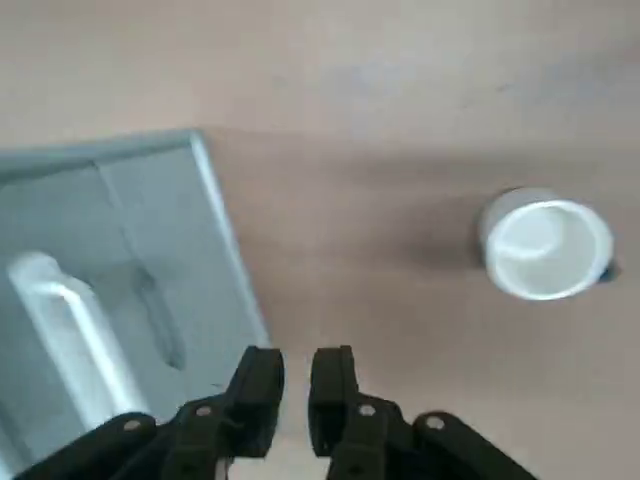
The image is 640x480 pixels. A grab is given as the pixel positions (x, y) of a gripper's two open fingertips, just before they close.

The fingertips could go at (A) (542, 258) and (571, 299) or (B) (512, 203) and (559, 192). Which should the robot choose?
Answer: A

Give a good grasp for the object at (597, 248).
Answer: [[479, 281], [515, 244]]

